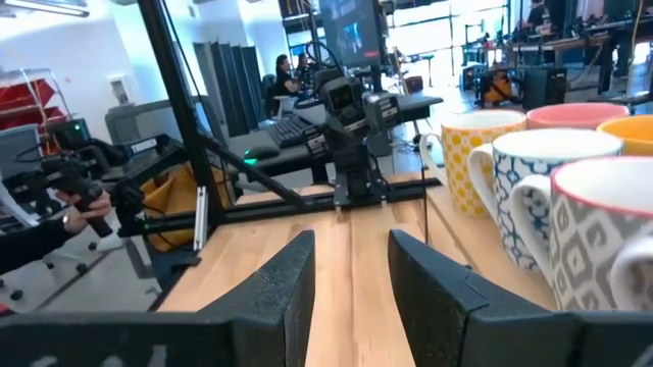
**Question:** Distance the end effector must still advance to come level with the yellow mug at column 631, row 127?
a: 213 millimetres b: 353 millimetres
**Answer:** a

**Question:** How far must you still advance to be level with the yellow-patterned mug at column 476, row 126?
a: 166 millimetres b: 253 millimetres
**Answer:** b

**Question:** Is the gripper more to the left than the handle at column 536, row 182 is?
a: Yes b: No
**Answer:** a

**Question:** Report the distance the handle at column 536, row 182 lies ahead of the fingertips along the gripper's heading.
a: 80 millimetres b: 56 millimetres c: 115 millimetres d: 39 millimetres
**Answer:** c

**Question:** teleop check: sideways distance from claw to the yellow mug at column 631, row 127?
a: left: 280 millimetres b: right: 280 millimetres
**Answer:** b

**Question:** Tell me which way, left or right, the TCP should go for the yellow-patterned mug at column 476, row 126.
a: right b: left
**Answer:** a

